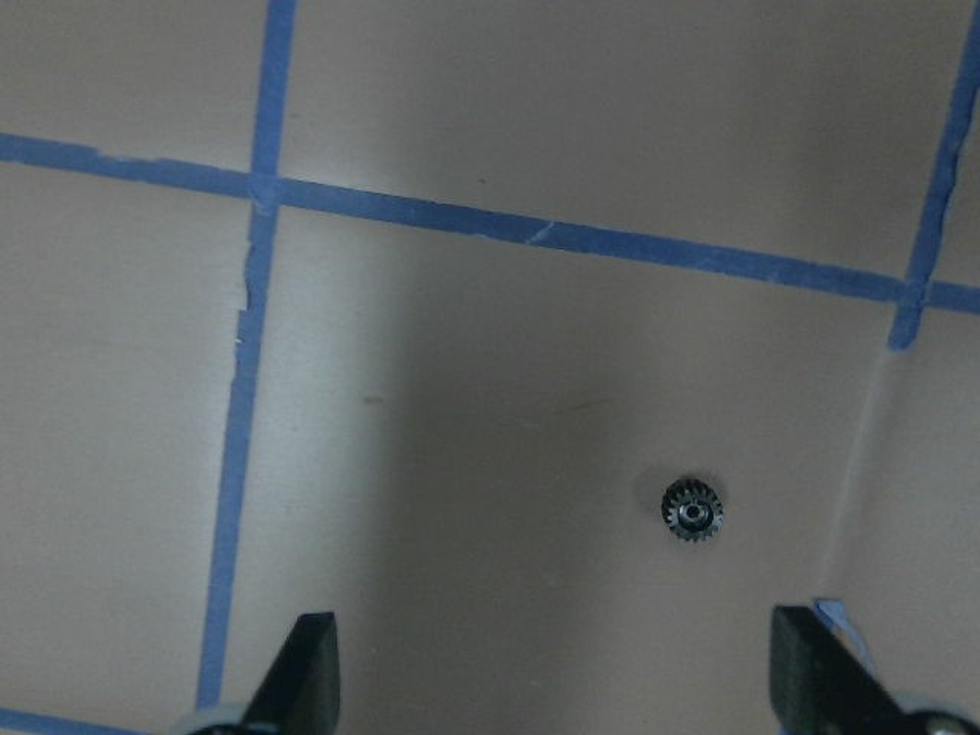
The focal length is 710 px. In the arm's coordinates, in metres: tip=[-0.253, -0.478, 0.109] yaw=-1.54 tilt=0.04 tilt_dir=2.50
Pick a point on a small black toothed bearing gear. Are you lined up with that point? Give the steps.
Small black toothed bearing gear: pixel (692, 509)
Spot straight below the gripper: (535, 474)
Gap right in the image ≈ 0.060 m
Gap up in the image ≈ -0.014 m
Image right, in the arm's axes = (cos(yaw), sin(yaw)) = (cos(-1.54), sin(-1.54)) = (0.031, -1.000)
Image up, in the arm's axes = (-sin(yaw), cos(yaw)) = (1.000, 0.031)
Move = gap right × image right + gap up × image up = 0.060 × (0.031, -1.000) + (-0.014) × (1.000, 0.031) = (-0.012, -0.060) m
New position = tip + move = (-0.253, -0.478) + (-0.012, -0.060) = (-0.265, -0.538) m
Distance to move = √((-0.012)² + (-0.060)²) = 0.061 m
Lined up (within 0.02 m)? 0.061 ≥ 0.02, so no
